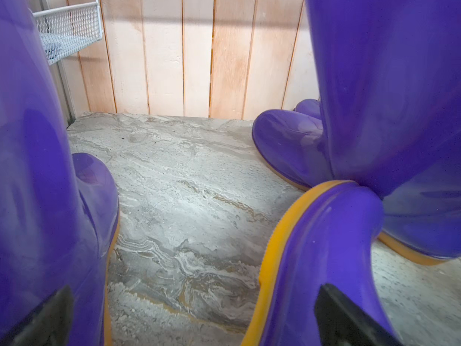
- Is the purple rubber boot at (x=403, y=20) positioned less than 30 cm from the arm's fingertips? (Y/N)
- Y
